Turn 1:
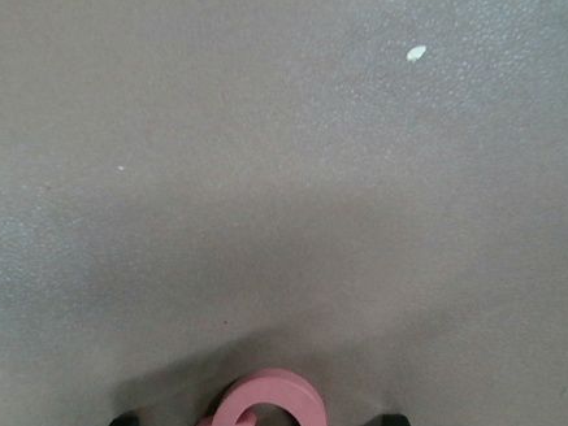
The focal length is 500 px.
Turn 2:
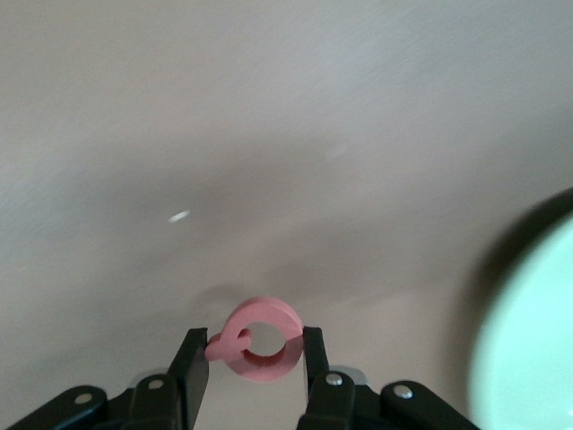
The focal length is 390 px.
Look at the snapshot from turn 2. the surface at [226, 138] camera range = 18.2 cm
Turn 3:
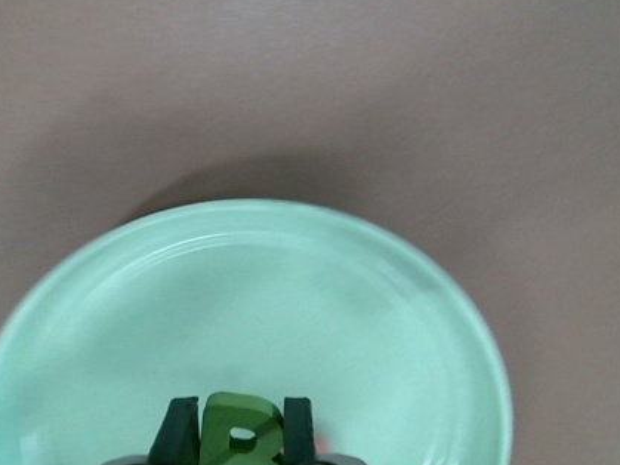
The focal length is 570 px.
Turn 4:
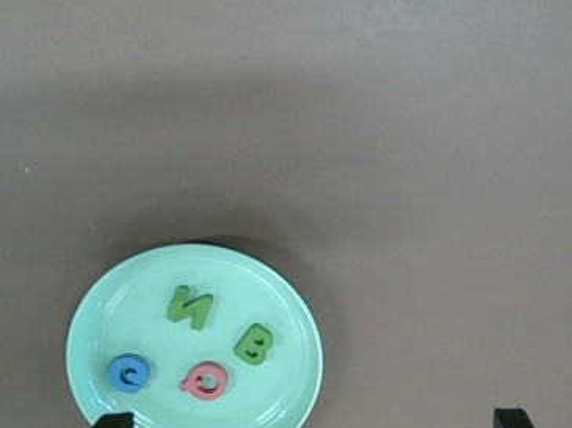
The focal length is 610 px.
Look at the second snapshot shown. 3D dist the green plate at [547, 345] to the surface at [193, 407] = 18.9 cm
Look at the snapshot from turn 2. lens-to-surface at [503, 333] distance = 20.2 cm
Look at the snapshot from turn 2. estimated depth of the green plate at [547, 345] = 21.1 cm
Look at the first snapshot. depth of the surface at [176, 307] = 14.3 cm
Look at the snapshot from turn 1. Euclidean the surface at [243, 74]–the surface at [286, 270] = 5.5 cm
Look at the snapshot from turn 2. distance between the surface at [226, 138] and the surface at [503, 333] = 17.2 cm
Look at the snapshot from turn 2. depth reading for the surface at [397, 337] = 20.9 cm
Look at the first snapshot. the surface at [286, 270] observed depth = 14.1 cm
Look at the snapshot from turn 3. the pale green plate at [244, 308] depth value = 22.0 cm
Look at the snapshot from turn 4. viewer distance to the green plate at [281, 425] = 50.9 cm
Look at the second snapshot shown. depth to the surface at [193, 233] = 19.1 cm
